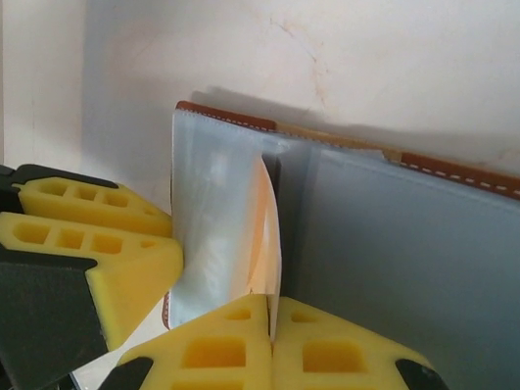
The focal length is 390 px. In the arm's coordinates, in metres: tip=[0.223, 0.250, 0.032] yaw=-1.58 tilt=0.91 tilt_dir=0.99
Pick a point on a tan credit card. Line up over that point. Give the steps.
Tan credit card: pixel (268, 227)
Where the gripper would land: (323, 299)
Gap right in the picture ≈ -0.008 m
Gap up in the picture ≈ 0.021 m
Picture right, in the arm's axes = (cos(yaw), sin(yaw)) = (cos(-1.58), sin(-1.58)) = (-0.009, -1.000)
Picture up, in the arm's axes = (-sin(yaw), cos(yaw)) = (1.000, -0.009)
Move = gap right * picture right + gap up * picture up = -0.008 * (-0.009, -1.000) + 0.021 * (1.000, -0.009) = (0.021, 0.008) m
New position = tip + move = (0.223, 0.250) + (0.021, 0.008) = (0.244, 0.258) m
Distance to move = sqrt(0.021^2 + 0.008^2) = 0.022 m
Lined up before moving (within 0.02 m)? 0.022 >= 0.02, so no
